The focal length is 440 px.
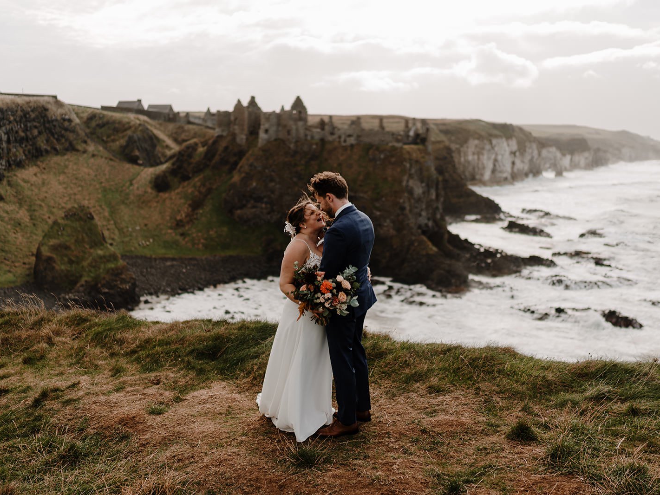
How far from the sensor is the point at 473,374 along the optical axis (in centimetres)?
734

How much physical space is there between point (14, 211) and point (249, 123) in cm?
2314

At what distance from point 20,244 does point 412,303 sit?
1128 inches

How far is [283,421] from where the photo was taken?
18.0 ft

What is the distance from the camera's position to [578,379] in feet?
23.5

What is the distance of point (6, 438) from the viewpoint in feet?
19.0

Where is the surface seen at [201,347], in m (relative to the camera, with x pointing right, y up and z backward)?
(-2.47, -1.93, -8.59)

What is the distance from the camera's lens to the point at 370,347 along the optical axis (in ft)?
27.4

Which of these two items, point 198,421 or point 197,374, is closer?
point 198,421

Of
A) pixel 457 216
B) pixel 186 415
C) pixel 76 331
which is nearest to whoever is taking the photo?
pixel 186 415

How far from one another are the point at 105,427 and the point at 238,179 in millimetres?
40113

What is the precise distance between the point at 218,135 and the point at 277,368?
46749 mm

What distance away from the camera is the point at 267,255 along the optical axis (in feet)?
133

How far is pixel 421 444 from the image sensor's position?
5313 millimetres

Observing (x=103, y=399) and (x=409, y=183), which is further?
(x=409, y=183)

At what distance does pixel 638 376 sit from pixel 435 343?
11.0 ft

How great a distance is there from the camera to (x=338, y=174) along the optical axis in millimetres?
5168

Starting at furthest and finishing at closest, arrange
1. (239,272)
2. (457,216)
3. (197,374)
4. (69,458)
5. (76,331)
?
1. (457,216)
2. (239,272)
3. (76,331)
4. (197,374)
5. (69,458)

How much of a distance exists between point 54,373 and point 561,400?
8326 mm

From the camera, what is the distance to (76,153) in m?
49.0

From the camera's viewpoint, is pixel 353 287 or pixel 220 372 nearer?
pixel 353 287

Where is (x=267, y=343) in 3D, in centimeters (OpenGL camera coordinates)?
(-122, -187, -863)

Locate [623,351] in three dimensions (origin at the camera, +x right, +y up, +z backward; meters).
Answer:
(15.13, -5.34, -22.91)
